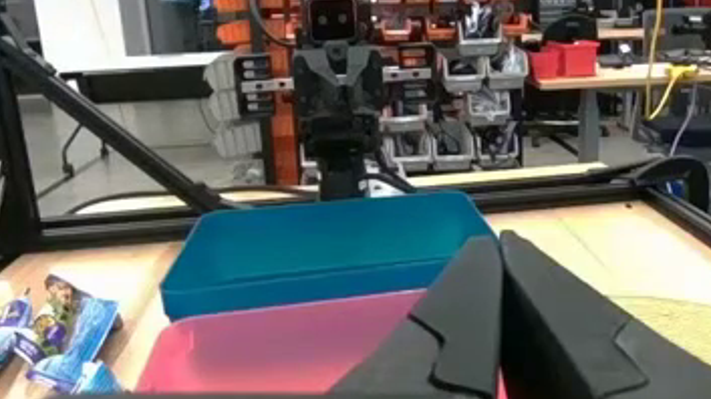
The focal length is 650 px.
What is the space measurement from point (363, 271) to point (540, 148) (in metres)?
2.887

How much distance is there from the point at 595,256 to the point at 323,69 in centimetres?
30.5

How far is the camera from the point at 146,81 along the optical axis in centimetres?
361.6

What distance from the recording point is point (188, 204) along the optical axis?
2.427 feet

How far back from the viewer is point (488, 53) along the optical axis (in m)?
2.091

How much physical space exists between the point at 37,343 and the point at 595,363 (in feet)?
1.710

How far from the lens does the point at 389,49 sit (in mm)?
2152

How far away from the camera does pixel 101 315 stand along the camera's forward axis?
0.533 m

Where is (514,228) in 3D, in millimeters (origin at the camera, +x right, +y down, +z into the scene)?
(171, 31, 685)

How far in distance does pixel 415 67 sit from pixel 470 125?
0.270 metres

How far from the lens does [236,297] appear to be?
46.4 cm

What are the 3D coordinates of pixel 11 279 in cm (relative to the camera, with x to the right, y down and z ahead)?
(-32.7, 7.4, 67.2)

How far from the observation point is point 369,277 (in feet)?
1.523

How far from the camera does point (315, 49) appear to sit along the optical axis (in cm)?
57.6

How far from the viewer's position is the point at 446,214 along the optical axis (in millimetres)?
606

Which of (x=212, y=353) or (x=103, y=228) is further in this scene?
(x=103, y=228)

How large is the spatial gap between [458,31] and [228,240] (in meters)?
1.665

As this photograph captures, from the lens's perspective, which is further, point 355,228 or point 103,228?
point 103,228

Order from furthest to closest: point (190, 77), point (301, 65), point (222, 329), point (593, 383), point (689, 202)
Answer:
point (190, 77), point (689, 202), point (301, 65), point (222, 329), point (593, 383)

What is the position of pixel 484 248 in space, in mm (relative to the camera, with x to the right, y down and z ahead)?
(19, 7, 95)

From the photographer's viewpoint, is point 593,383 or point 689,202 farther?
point 689,202

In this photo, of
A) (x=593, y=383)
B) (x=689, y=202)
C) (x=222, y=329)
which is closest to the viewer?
(x=593, y=383)

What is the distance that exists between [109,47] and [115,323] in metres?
4.596
